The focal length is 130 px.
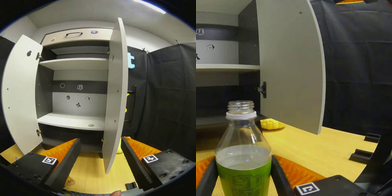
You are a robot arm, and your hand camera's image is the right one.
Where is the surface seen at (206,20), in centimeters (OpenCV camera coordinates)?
(-42.7, -50.9, 46.4)

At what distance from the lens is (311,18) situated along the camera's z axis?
26.2cm

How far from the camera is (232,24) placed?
0.583m

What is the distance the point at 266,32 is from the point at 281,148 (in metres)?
0.470

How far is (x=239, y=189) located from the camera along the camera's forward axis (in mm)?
93

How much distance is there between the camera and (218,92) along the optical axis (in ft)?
1.796

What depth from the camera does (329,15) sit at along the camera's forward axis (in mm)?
1140

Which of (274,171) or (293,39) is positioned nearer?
(274,171)

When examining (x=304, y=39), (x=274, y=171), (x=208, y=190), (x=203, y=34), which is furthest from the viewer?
(x=203, y=34)

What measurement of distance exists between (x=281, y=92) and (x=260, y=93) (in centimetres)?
10.5

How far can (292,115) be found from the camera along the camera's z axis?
1.137ft

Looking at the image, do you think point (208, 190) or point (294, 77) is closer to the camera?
point (208, 190)

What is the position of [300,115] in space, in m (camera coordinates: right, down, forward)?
(0.018, 0.051, 0.328)

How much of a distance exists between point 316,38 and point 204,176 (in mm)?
334

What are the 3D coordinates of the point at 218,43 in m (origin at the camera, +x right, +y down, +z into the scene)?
(-0.376, -0.340, 0.537)

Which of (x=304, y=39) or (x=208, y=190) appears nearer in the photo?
(x=208, y=190)

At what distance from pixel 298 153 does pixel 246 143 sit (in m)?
0.349

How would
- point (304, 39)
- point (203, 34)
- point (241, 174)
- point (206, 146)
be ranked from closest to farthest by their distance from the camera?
1. point (241, 174)
2. point (304, 39)
3. point (206, 146)
4. point (203, 34)

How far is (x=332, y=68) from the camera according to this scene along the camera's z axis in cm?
123.7

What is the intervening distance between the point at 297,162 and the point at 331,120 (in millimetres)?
1013

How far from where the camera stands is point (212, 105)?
528 mm

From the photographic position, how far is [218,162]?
0.313 feet

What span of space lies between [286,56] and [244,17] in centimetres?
47.4
